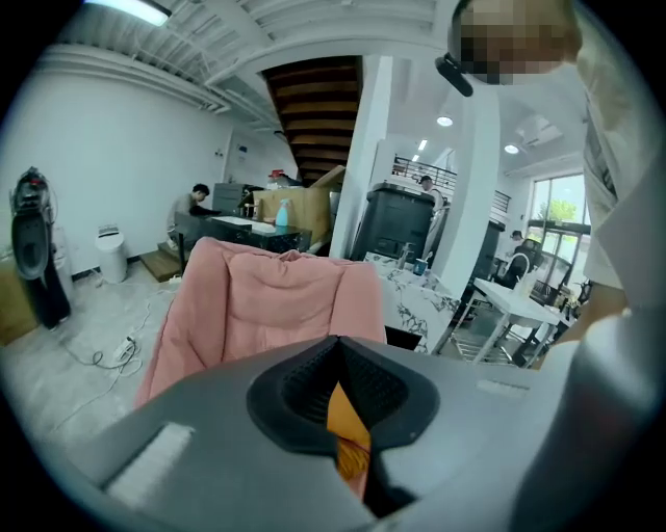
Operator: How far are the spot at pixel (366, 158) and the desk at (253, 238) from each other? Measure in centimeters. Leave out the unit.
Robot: 130.5
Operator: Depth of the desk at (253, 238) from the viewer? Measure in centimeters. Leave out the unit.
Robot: 69.1
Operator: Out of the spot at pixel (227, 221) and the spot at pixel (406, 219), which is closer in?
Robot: spot at pixel (227, 221)
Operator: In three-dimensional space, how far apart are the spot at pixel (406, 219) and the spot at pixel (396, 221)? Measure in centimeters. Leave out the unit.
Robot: 7.8
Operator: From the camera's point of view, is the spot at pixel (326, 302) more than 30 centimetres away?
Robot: Yes
